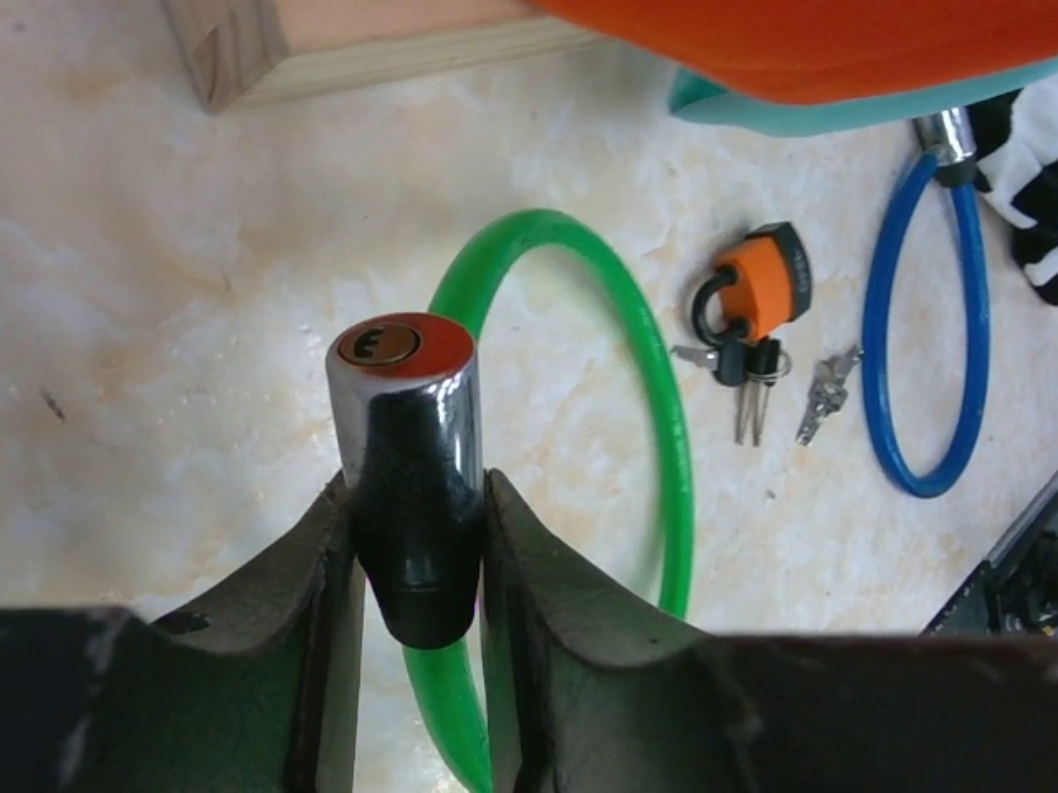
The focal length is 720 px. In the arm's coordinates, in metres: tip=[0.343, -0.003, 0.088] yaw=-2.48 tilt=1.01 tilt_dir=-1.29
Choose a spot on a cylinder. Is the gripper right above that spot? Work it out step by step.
Cylinder: pixel (399, 362)
Going straight down, the gripper lands at: (291, 466)
Error right in the picture ~ -0.031 m (measured parallel to the ground, though from here the point appears right of the landing spot)
Error up in the picture ~ 0.022 m
Picture right, in the arm's axes = (cos(yaw), sin(yaw)) = (cos(-2.48), sin(-2.48)) = (-0.789, -0.614)
Picture up, in the arm's axes = (-sin(yaw), cos(yaw)) = (0.614, -0.789)
Move = error right * picture right + error up * picture up = -0.031 * (-0.789, -0.614) + 0.022 * (0.614, -0.789) = (0.038, 0.002) m
Target = tip + move = (0.343, -0.003) + (0.038, 0.002) = (0.381, -0.001) m
Length of the move = sqrt(0.038**2 + 0.002**2) = 0.038 m
Lined up (within 0.02 m)? 0.038 >= 0.02, so no
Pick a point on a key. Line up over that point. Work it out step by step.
Key: pixel (719, 359)
Going straight down, the gripper lands at: (291, 466)
Error right in the picture ~ 0.212 m
Error up in the picture ~ 0.043 m
Picture right, in the arm's axes = (cos(yaw), sin(yaw)) = (cos(-2.48), sin(-2.48)) = (-0.789, -0.614)
Picture up, in the arm's axes = (-sin(yaw), cos(yaw)) = (0.614, -0.789)
Move = error right * picture right + error up * picture up = 0.212 * (-0.789, -0.614) + 0.043 * (0.614, -0.789) = (-0.141, -0.164) m
Target = tip + move = (0.343, -0.003) + (-0.141, -0.164) = (0.202, -0.167) m
Length of the move = sqrt((-0.141)**2 + (-0.164)**2) = 0.216 m
Lined up to begin with (within 0.02 m)? 0.216 >= 0.02, so no
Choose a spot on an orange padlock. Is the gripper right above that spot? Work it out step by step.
Orange padlock: pixel (759, 281)
Going straight down, the gripper lands at: (291, 466)
Error right in the picture ~ 0.217 m
Error up in the picture ~ 0.077 m
Picture right, in the arm's axes = (cos(yaw), sin(yaw)) = (cos(-2.48), sin(-2.48)) = (-0.789, -0.614)
Picture up, in the arm's axes = (-sin(yaw), cos(yaw)) = (0.614, -0.789)
Move = error right * picture right + error up * picture up = 0.217 * (-0.789, -0.614) + 0.077 * (0.614, -0.789) = (-0.124, -0.194) m
Target = tip + move = (0.343, -0.003) + (-0.124, -0.194) = (0.219, -0.197) m
Length of the move = sqrt((-0.124)**2 + (-0.194)**2) = 0.230 m
Lined up (within 0.02 m)? 0.230 >= 0.02, so no
